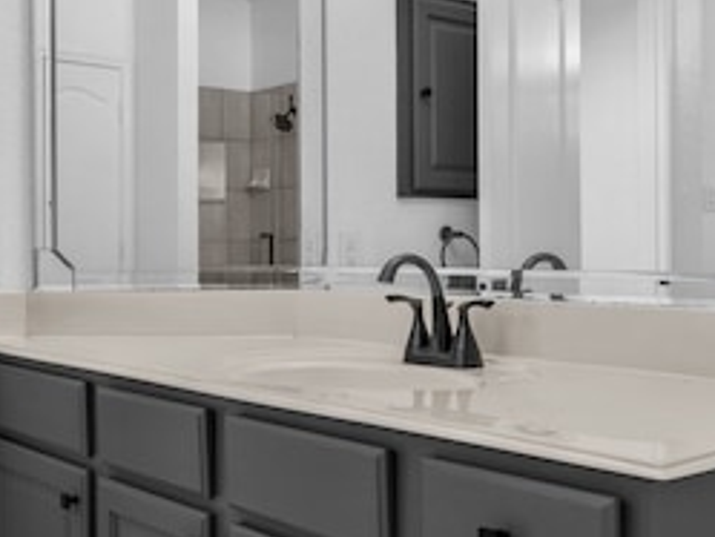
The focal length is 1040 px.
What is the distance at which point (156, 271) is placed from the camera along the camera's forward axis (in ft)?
7.90

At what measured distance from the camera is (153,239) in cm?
241

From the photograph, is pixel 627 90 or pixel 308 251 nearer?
pixel 627 90

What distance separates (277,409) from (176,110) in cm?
113

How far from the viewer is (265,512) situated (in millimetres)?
1502

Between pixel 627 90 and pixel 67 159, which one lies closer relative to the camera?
pixel 627 90

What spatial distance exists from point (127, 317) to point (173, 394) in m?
0.71

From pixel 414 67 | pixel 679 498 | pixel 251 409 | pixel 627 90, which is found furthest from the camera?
pixel 414 67

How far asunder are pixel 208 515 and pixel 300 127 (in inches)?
43.0

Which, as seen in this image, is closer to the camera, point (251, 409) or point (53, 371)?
point (251, 409)

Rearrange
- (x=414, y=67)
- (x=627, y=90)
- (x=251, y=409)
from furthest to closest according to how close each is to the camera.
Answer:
(x=414, y=67), (x=627, y=90), (x=251, y=409)

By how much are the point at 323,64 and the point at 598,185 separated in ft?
2.72

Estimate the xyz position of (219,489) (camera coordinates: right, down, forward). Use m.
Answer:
(-0.21, 0.34, 1.60)

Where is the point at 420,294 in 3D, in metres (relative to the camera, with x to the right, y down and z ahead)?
(0.13, 0.05, 2.21)

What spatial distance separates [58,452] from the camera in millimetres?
2018

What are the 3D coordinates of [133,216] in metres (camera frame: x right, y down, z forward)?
(-0.53, -0.12, 2.40)

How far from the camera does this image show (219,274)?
2413mm

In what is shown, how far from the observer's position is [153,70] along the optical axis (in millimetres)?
2398

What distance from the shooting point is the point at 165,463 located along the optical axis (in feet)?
5.56

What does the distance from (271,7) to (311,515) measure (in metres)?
1.39

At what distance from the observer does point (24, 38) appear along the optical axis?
2378 millimetres

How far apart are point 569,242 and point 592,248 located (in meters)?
0.06

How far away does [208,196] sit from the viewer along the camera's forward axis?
2410 mm
